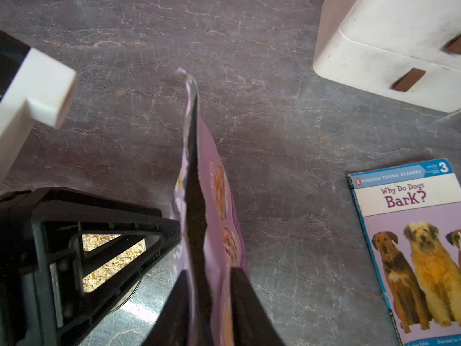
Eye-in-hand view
State whether the book at (x=426, y=246) appears left or right of the gripper.
Options: right | left
-> right
remaining gripper advance to the book at (x=426, y=246)?
Options: 26.0 cm | 46.6 cm | 14.6 cm | 83.3 cm
-> 14.6 cm
